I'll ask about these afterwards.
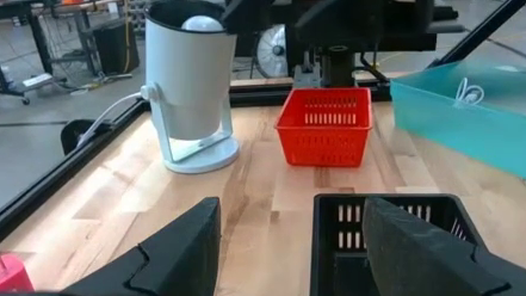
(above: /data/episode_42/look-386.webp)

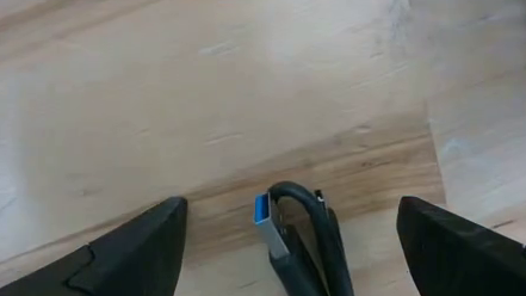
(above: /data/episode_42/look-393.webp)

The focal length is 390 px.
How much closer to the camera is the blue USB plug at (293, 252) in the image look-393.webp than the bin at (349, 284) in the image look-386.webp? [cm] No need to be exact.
20
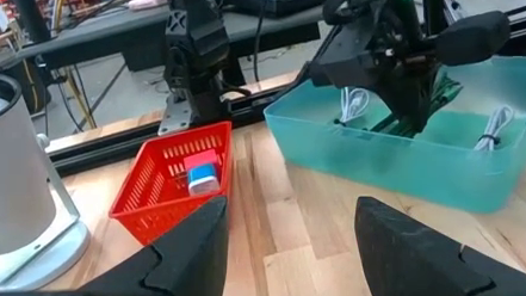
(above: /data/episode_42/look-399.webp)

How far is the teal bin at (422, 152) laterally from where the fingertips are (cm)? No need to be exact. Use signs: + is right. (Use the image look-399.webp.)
12
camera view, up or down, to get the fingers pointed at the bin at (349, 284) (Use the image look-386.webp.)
down
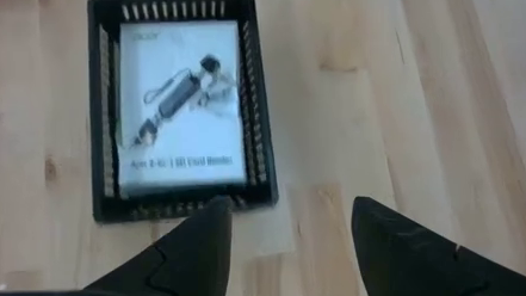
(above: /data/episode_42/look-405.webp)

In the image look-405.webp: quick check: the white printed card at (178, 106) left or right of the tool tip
left
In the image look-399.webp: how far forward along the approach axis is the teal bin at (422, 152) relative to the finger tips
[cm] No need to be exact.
20
